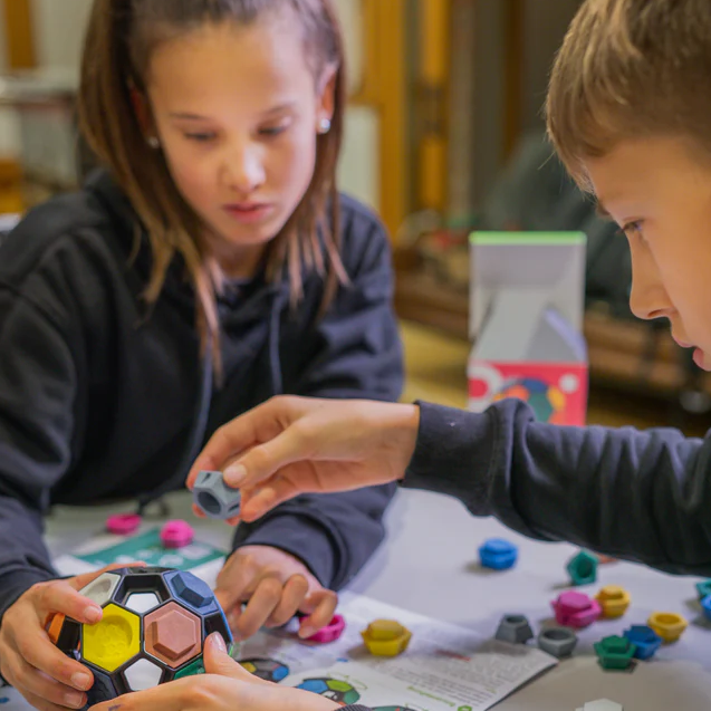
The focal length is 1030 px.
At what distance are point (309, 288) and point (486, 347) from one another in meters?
0.20

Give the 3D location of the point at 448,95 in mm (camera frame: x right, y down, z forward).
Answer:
(426, -1196, 4708)

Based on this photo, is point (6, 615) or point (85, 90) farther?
point (85, 90)

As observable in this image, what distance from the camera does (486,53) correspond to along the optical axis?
4448mm

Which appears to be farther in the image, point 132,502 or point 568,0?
point 568,0

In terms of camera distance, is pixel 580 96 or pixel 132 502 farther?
pixel 132 502

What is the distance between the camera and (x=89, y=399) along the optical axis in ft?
3.26

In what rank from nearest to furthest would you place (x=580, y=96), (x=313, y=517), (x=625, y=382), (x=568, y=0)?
1. (x=580, y=96)
2. (x=313, y=517)
3. (x=625, y=382)
4. (x=568, y=0)

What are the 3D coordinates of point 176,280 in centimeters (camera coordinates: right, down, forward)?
(-17, -7, 100)

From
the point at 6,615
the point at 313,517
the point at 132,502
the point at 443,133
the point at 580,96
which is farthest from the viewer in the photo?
the point at 443,133

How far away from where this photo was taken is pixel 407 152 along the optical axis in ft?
15.9

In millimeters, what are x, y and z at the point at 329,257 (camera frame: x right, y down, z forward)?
(-27, -104, 1088)

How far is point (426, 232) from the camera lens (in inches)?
145

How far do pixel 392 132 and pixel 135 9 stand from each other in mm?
3872

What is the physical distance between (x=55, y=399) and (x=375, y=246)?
1.32ft

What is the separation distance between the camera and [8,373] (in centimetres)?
88

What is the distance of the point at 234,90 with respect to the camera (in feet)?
2.97

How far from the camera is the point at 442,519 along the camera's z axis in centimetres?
101

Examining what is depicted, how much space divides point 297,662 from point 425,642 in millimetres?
98

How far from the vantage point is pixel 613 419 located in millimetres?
2744

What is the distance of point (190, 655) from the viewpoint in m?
0.63

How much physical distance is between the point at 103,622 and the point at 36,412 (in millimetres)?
280

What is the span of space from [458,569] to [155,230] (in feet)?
1.37
